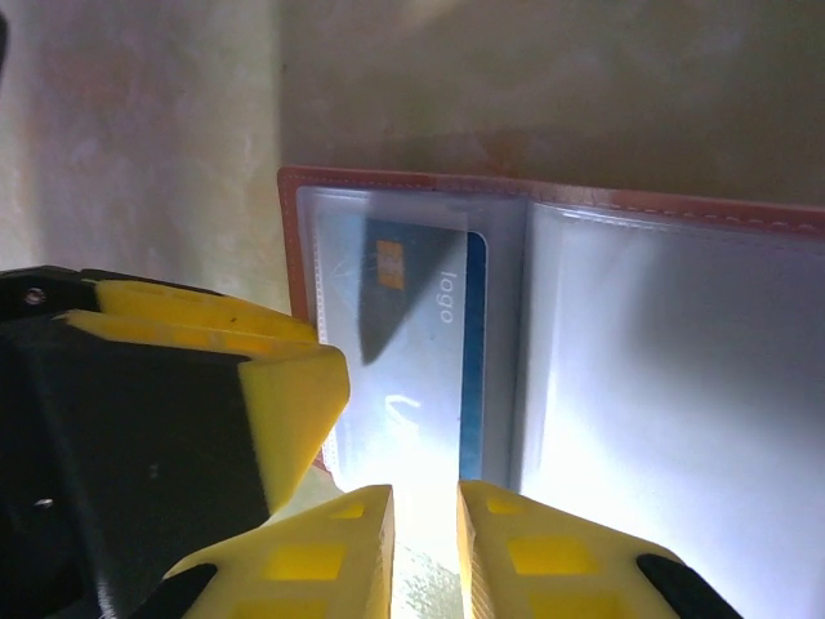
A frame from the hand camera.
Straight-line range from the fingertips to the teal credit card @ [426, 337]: 1.6 in.
